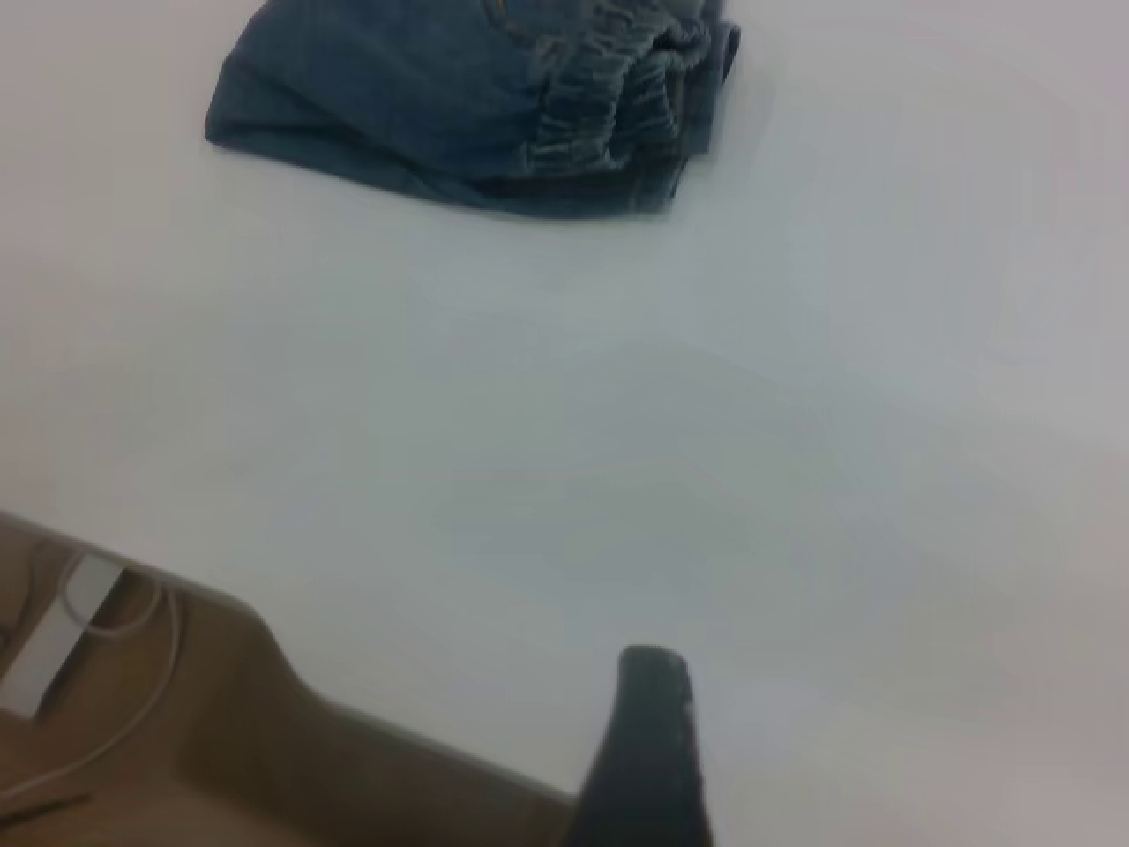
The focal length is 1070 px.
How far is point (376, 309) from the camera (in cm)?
56.1
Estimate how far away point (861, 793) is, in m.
0.43
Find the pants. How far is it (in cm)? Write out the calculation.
Location: (408, 90)
Edges: (209, 109), (715, 109)
Size in the image = 715 - 209 = 506 px
Actual size ≈ 29.3 cm
Distance from the camera = focal length · actual size / size in the image = 1070 · 29.3 / 506 = 62.0 cm
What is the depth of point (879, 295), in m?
0.55
